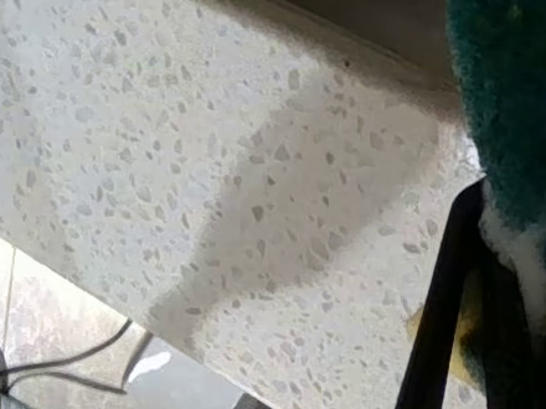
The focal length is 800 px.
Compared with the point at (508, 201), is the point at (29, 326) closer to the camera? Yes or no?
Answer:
No.
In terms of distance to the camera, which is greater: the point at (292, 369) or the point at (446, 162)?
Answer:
The point at (292, 369).
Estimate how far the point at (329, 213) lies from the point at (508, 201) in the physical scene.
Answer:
Around 10.4 cm.
